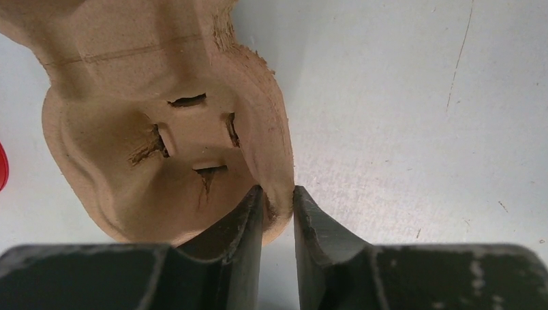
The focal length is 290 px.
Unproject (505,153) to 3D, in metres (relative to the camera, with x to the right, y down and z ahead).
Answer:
(0.165, -0.001, 0.203)

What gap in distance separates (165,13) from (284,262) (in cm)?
22.8

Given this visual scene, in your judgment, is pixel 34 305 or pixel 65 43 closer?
pixel 34 305

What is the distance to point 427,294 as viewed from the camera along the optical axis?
0.029 metres

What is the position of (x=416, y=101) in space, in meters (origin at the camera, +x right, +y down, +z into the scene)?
(0.093, -0.035, 0.189)

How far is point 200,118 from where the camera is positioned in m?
0.157

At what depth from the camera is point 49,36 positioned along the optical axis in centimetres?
10.0

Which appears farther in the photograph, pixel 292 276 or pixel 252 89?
pixel 292 276

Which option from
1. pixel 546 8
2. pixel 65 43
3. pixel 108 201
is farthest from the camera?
pixel 546 8

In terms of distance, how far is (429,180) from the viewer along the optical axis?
0.217 meters

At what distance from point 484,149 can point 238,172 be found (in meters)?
0.174

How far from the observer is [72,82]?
11.1 cm

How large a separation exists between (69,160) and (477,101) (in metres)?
0.231

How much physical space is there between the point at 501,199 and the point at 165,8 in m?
0.261

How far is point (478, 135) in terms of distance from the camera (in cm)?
19.7

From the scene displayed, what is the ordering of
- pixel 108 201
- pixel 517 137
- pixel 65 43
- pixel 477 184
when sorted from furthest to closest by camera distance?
pixel 477 184 > pixel 517 137 > pixel 108 201 > pixel 65 43

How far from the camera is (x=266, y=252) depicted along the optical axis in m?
0.263

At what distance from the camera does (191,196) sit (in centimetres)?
16.5

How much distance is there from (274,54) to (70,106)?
11.1 cm

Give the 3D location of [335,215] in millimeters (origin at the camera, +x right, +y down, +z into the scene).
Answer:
(51, 50, 238)

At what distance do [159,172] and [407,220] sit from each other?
193mm

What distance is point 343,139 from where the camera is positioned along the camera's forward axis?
205mm

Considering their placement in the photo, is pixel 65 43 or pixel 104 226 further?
pixel 104 226
